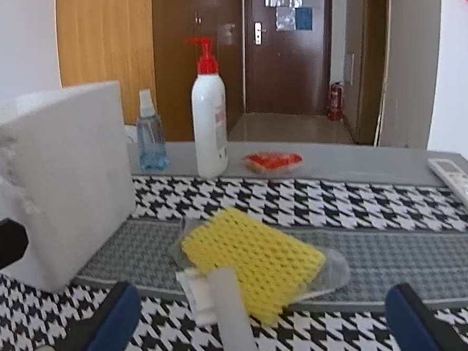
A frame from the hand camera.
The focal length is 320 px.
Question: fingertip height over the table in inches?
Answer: 4.0in

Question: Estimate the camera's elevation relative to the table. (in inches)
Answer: 7.7in

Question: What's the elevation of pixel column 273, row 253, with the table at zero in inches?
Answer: 1.3in

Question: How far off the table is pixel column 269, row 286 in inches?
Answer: 0.9in

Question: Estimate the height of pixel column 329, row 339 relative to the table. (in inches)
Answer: 0.0in

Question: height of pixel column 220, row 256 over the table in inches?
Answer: 1.1in

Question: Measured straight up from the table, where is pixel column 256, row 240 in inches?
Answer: 1.3in

